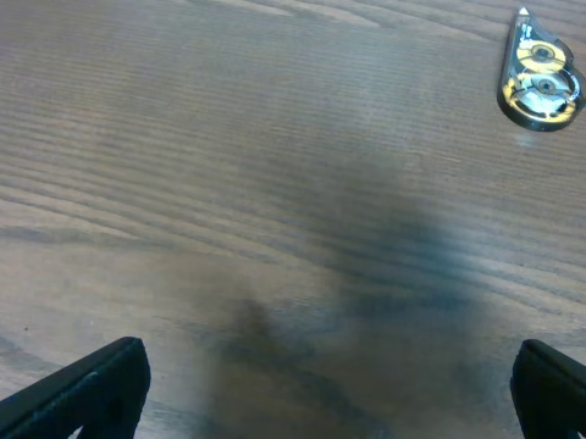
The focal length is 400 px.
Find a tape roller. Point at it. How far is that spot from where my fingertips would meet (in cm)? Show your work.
Where the fingertips would meet: pixel (323, 360), depth ≈ 9.5 cm
Tape roller: pixel (542, 87), depth ≈ 22.5 cm
Forward = object depth − fingertip depth = 22.5 − 9.5 = 13.0 cm
Right of the fingertips ≈ 12.4 cm
Down from the fingertips ≈ -11.0 cm
Straight-line distance = √(forward² + right² + down²) = √(13.0² + 12.4² + (-11.0)²) = 21.1 cm
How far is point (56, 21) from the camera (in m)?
0.272
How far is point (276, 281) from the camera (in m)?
0.185
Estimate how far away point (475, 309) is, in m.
0.179
